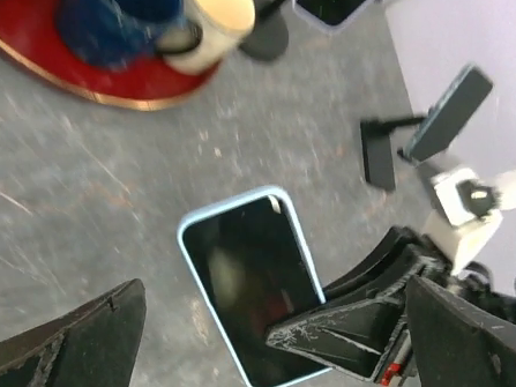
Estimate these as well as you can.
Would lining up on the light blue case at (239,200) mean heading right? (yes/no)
No.
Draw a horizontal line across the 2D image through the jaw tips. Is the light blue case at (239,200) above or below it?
Above.
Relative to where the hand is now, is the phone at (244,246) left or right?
left
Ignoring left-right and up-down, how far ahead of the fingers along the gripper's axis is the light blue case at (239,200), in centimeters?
11.5
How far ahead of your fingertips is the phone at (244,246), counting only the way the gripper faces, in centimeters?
10.0
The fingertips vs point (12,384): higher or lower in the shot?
Higher.
